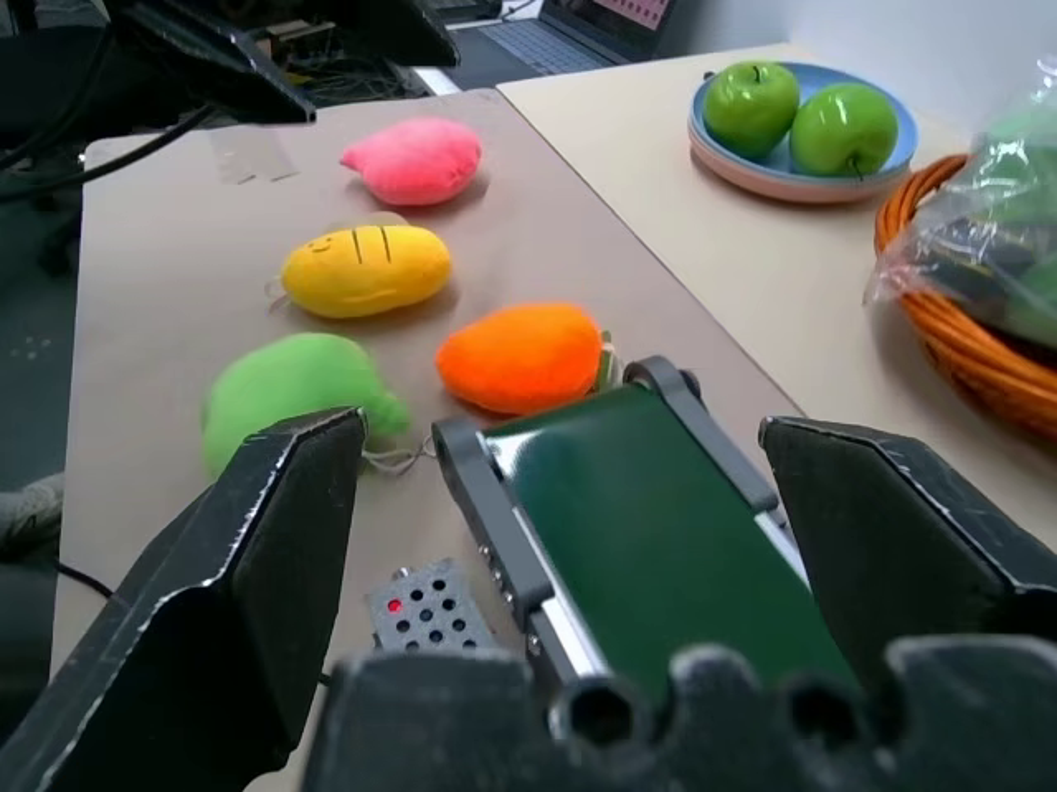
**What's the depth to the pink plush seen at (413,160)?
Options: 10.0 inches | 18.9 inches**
18.9 inches

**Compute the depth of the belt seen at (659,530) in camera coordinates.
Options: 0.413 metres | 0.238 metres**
0.238 metres

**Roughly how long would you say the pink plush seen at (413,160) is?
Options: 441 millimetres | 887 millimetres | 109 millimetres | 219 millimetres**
109 millimetres

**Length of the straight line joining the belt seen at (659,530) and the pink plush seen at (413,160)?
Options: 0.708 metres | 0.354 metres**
0.354 metres

